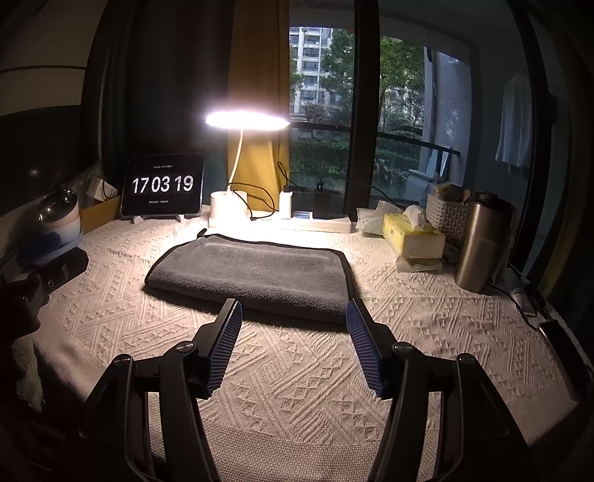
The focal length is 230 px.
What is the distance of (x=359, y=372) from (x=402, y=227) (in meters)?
0.278

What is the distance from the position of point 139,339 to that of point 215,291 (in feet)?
0.386

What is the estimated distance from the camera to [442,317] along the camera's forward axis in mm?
256

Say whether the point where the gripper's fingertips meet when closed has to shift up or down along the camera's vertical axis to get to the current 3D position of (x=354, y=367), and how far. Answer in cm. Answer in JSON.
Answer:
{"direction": "down", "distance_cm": 9.0}

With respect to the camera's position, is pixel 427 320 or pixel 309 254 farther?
pixel 309 254

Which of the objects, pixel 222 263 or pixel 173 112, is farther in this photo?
pixel 173 112

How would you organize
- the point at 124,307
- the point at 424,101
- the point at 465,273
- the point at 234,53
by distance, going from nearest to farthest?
1. the point at 124,307
2. the point at 465,273
3. the point at 234,53
4. the point at 424,101

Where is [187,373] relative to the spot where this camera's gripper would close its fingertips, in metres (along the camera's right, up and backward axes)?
(-0.037, -0.008, 0.066)

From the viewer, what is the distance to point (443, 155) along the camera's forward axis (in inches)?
74.98

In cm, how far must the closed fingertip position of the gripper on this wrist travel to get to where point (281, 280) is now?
19.7

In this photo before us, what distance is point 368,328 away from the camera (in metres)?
0.087

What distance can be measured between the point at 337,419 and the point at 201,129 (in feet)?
2.209

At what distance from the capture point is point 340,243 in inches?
19.12

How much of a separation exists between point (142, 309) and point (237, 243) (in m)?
0.226

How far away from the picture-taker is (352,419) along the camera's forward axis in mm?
146

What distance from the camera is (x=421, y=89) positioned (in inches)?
81.74

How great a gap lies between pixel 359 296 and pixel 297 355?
0.446 feet

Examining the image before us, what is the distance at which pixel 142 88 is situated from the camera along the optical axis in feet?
1.530

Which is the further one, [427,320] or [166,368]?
[427,320]

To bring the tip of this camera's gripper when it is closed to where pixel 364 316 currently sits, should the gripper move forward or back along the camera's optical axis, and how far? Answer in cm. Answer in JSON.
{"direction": "back", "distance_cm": 3.3}

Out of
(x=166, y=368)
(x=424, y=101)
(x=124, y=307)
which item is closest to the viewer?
(x=166, y=368)

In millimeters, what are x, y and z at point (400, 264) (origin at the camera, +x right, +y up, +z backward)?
(196, -39, -388)

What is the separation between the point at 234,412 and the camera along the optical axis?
150 millimetres

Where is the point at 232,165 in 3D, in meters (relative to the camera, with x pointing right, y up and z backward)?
(-0.159, 0.204, -0.565)

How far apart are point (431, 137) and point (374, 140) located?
2407 millimetres

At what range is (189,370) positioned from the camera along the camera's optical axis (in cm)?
6.6

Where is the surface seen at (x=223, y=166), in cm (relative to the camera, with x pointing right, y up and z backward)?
(-19.6, 21.4, -59.5)
